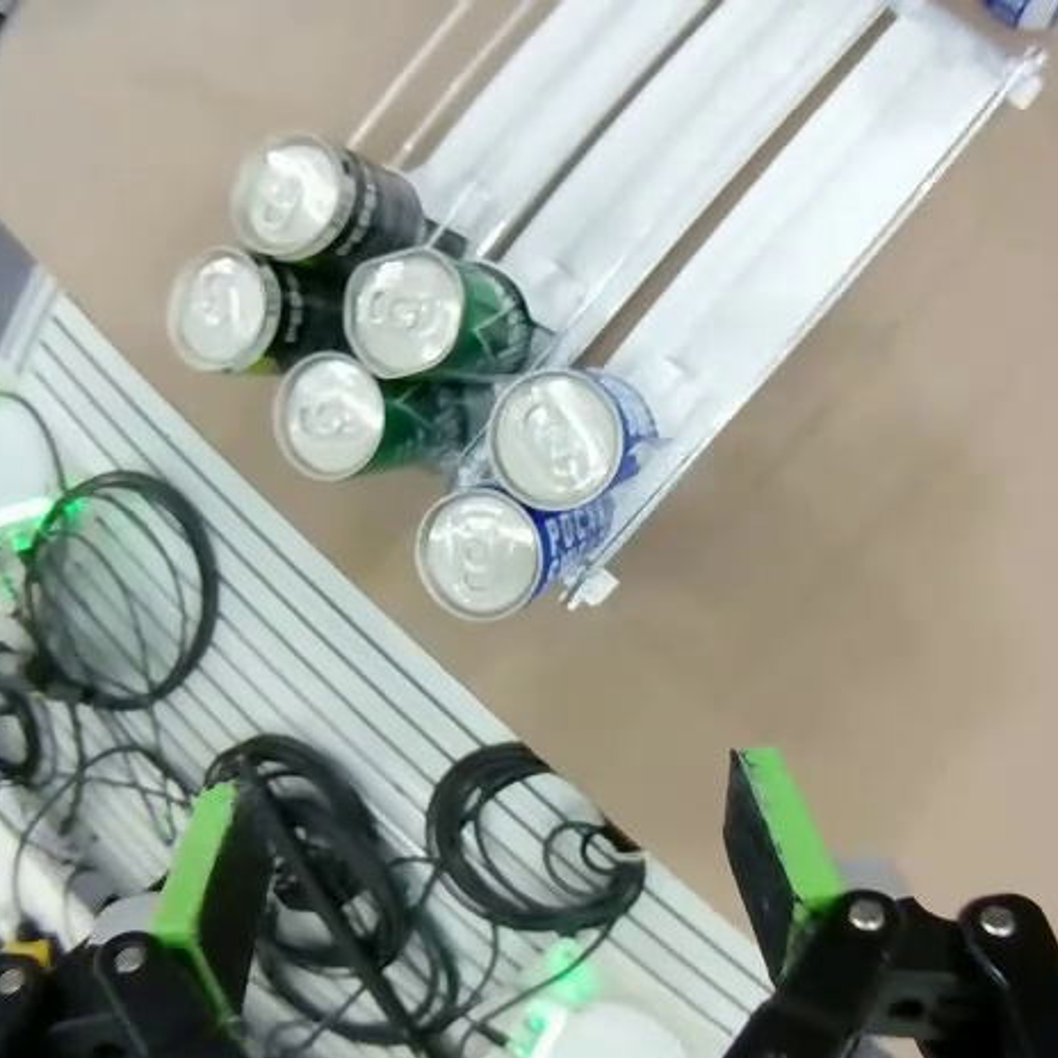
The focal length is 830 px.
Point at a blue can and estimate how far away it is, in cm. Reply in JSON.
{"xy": [493, 552], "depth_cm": 31.3}
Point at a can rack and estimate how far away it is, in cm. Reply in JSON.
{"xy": [619, 124], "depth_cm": 39.2}
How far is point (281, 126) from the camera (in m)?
0.45
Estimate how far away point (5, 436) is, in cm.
69.3
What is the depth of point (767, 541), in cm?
42.1
